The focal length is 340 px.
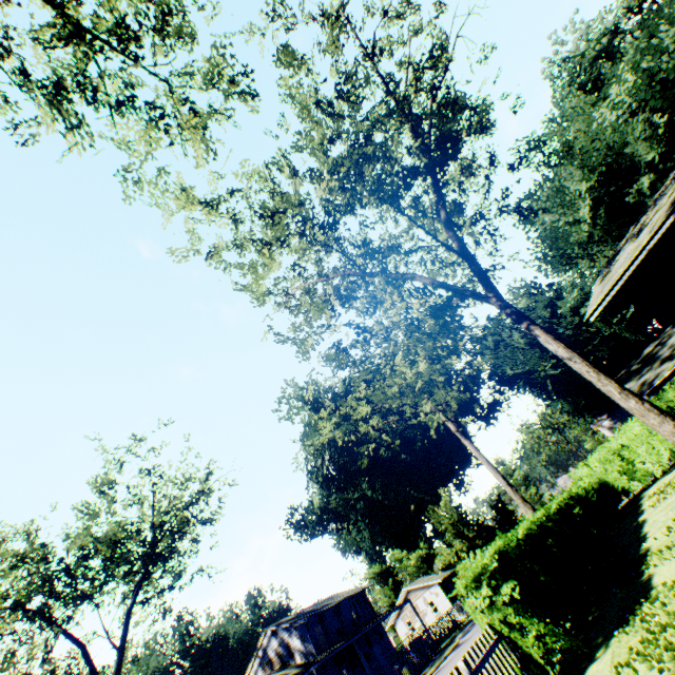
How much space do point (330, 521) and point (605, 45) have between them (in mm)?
53086

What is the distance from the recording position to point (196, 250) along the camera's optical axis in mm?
15859

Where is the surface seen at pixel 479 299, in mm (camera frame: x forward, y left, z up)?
(15148, -6367, 1728)

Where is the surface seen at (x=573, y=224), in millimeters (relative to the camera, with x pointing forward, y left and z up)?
(26812, -18727, 9007)

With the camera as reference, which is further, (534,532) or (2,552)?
(2,552)

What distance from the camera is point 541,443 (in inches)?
2440

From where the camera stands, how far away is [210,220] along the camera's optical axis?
49.1 feet

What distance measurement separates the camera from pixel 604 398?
53.5 metres

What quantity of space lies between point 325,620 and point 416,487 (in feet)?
54.1

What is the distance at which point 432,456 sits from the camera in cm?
4350

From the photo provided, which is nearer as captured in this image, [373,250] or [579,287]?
[373,250]

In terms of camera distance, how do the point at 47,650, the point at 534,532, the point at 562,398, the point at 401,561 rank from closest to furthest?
the point at 534,532 → the point at 47,650 → the point at 562,398 → the point at 401,561

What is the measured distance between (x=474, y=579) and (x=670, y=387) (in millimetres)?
19212

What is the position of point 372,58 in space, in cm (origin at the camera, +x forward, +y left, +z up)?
(1509, -158, 1247)

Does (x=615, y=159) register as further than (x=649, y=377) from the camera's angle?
Yes

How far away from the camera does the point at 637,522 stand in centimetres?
1368

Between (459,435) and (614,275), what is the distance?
21.2 meters

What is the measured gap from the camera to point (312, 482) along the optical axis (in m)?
39.7

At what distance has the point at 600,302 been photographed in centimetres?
839

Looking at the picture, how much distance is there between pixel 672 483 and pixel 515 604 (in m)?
14.6

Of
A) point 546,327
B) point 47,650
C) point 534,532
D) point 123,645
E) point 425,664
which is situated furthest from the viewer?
point 546,327

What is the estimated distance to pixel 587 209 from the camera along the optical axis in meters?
24.4

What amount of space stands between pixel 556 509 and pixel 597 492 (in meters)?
10.2
